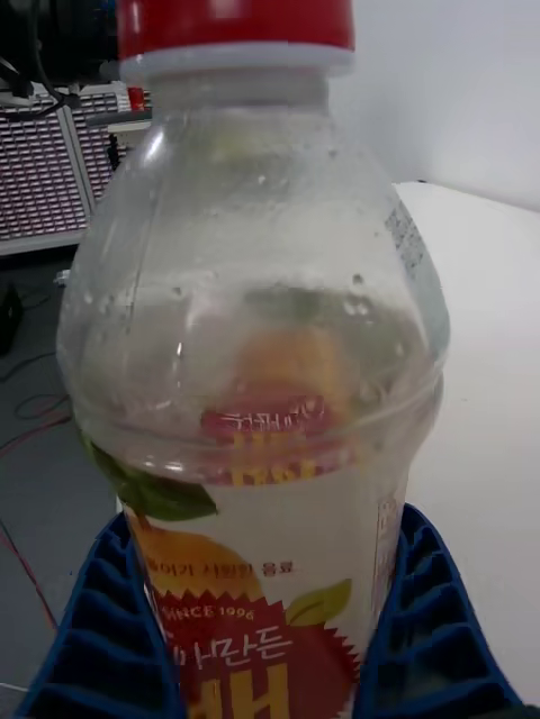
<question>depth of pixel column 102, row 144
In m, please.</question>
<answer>About 2.477m.</answer>
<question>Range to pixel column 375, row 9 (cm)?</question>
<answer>Around 89.1cm.</answer>
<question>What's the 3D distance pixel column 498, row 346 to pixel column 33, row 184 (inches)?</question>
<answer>It comes to 112.9in.</answer>
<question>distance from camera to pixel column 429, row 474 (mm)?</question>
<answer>I'd estimate 234mm.</answer>
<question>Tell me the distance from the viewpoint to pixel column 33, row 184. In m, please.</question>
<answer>It's 2.538m away.</answer>
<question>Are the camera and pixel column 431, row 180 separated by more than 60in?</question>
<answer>no</answer>
